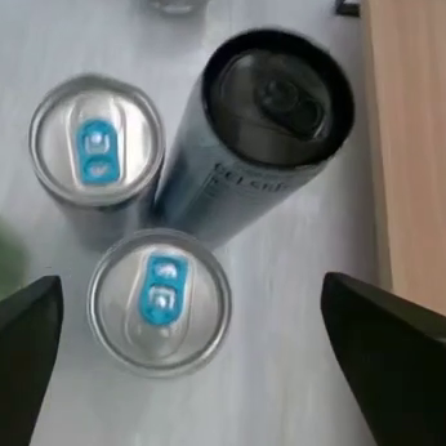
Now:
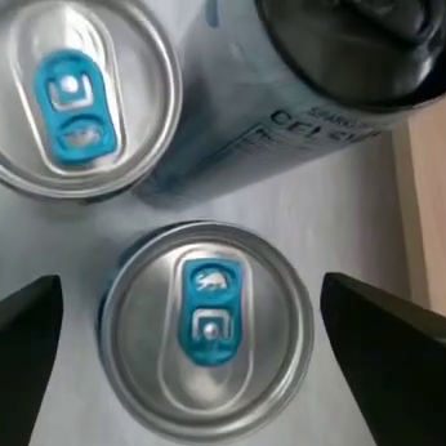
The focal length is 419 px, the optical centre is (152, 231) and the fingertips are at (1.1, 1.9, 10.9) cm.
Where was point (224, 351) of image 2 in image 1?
[170, 318]
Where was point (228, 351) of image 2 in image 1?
[172, 318]
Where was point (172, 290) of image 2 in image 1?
[139, 273]
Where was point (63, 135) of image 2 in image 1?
[88, 167]
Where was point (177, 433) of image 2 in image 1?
[139, 372]
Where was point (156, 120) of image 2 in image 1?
[147, 163]
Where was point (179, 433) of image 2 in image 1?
[140, 372]
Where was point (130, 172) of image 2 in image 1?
[127, 192]
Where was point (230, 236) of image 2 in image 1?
[182, 243]
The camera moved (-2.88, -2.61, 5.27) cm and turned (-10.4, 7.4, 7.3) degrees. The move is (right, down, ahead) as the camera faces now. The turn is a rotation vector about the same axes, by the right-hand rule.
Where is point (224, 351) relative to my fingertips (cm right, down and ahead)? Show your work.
In image 1: (170, 318)
Lens distortion: small
Without the rotation = (170, 318) rotated by (10.4, -7.4, -7.3) degrees = (122, 241)
Parallax in y = 241 - 351 = -110 px
Pixels from centre = 241 - 231 = 10 px
Depth = (focal length * move down - pixels from centre * move ahead) / parallax = (419 * (-2.61) - 10 * 5.27) / (-110) = (-1093.59 - 52.7) / (-110) = -1146.29 / (-110) = 10.4 cm
Right of the camera = (x - centre x) * depth / focal length = (224 - 152) * 10.4 / 419 = 1.8 cm
Down from the camera = (y - centre y) * depth / focal length = (351 - 231) * 10.4 / 419 = 3.0 cm
From the fingertips = (right, down, depth) - fingertips = (1.8, 3.0, 10.4) - (1.1, 1.9, 10.9) = (0.7, 1.1, -0.5) cm
Between the fingers? yes
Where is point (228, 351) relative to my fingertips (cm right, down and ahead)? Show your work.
In image 1: (172, 318)
Lens distortion: small
Without the rotation = (172, 318) rotated by (10.4, -7.4, -7.3) degrees = (124, 241)
Parallax in y = 241 - 351 = -110 px
Pixels from centre = 241 - 231 = 10 px
Depth = (focal length * move down - pixels from centre * move ahead) / parallax = (419 * (-2.61) - 10 * 5.27) / (-110) = (-1093.59 - 52.7) / (-110) = -1146.29 / (-110) = 10.4 cm
Right of the camera = (x - centre x) * depth / focal length = (228 - 152) * 10.4 / 419 = 1.9 cm
Down from the camera = (y - centre y) * depth / focal length = (351 - 231) * 10.4 / 419 = 3.0 cm
From the fingertips = (right, down, depth) - fingertips = (1.9, 3.0, 10.4) - (1.1, 1.9, 10.9) = (0.8, 1.1, -0.5) cm
Between the fingers? yes
